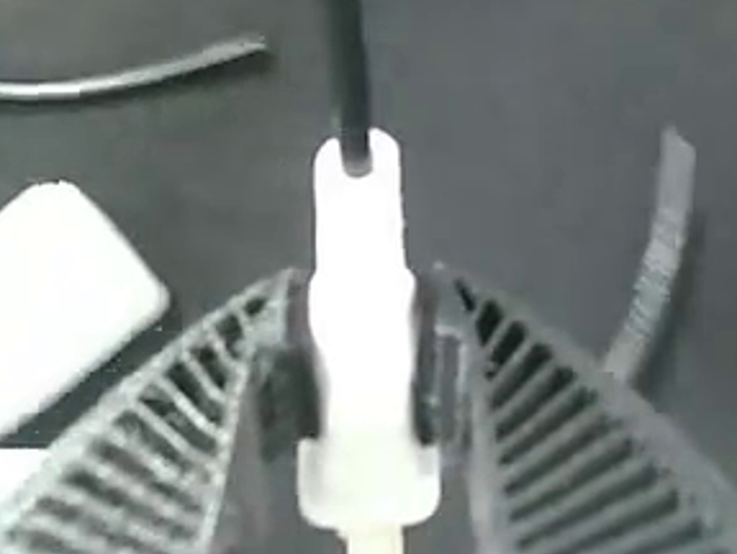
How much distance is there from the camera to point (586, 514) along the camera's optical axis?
0.316 ft

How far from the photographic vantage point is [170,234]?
24.3 centimetres

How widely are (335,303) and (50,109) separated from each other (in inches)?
5.87

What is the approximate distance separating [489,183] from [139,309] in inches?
2.86

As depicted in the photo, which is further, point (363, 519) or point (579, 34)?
point (579, 34)

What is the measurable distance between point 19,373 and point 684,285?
0.414ft

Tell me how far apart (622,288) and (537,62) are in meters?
0.050

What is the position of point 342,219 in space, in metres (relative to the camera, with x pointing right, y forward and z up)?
(-0.003, 0.125, 0.006)

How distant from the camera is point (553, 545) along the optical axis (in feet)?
0.303

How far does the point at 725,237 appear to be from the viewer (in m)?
0.225

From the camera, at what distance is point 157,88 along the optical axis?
250mm

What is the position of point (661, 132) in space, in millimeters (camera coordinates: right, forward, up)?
(59, 231, 29)

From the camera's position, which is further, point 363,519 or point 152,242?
point 152,242

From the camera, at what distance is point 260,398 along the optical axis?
11.9 centimetres

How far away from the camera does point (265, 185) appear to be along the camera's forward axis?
242 millimetres

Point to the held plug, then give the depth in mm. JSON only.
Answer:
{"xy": [363, 375], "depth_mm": 127}

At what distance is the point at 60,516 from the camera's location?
0.097m

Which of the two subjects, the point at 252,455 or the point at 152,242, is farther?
the point at 152,242
